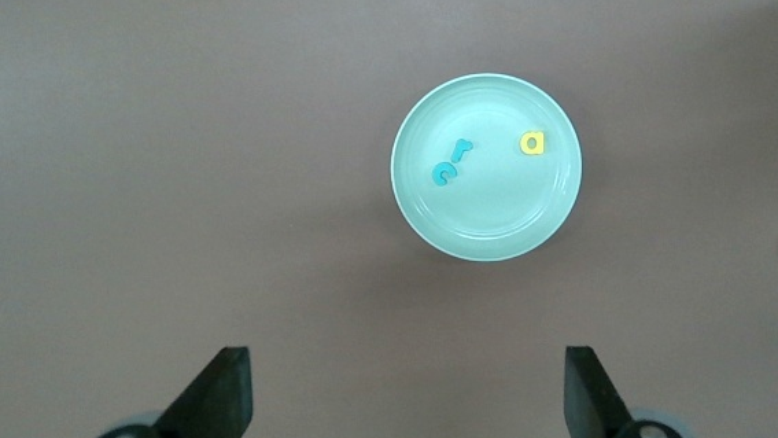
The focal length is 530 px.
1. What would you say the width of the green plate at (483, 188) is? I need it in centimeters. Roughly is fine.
About 20 cm
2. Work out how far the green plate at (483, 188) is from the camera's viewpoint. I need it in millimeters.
About 573 mm
